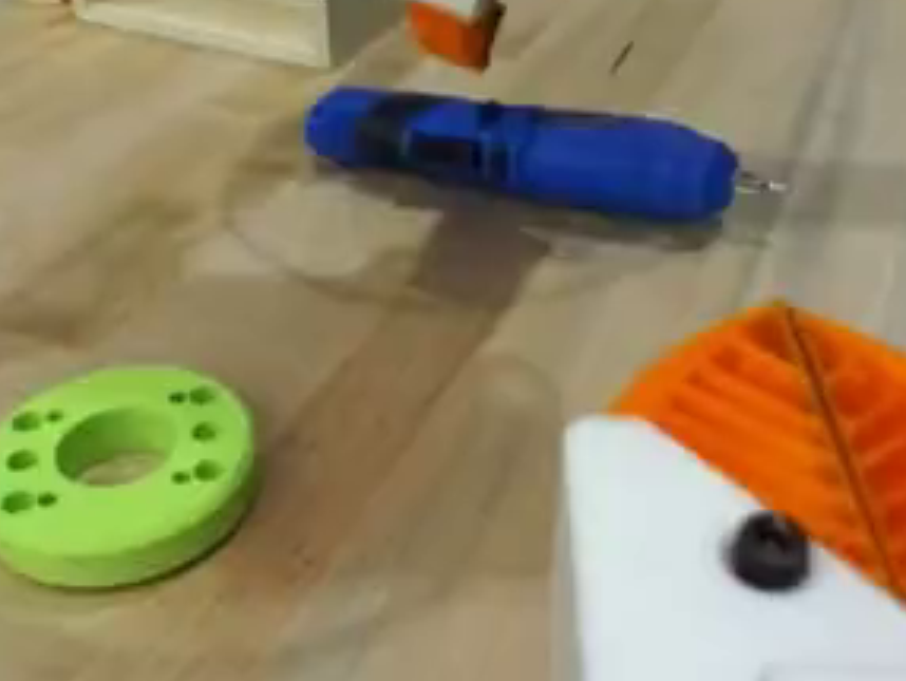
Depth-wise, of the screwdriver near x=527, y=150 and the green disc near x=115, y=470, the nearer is the green disc.
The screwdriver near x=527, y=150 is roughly 1.7in across.
